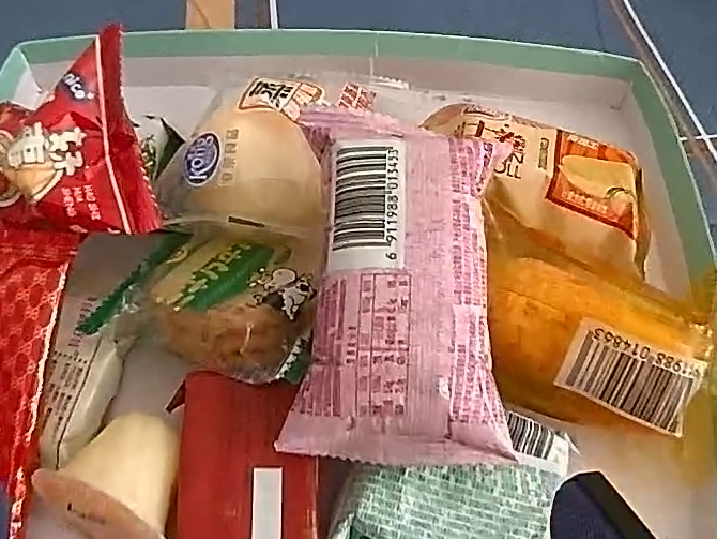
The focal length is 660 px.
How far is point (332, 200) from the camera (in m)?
0.179
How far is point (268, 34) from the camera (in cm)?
27.0
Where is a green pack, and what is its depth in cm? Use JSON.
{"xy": [439, 518], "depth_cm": 17.1}
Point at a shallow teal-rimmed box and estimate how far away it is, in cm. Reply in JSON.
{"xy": [692, 218], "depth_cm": 21.3}
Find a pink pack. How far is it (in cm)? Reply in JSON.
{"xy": [396, 287], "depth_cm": 16.3}
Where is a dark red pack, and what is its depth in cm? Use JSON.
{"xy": [246, 502], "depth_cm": 17.9}
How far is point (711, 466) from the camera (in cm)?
17.9
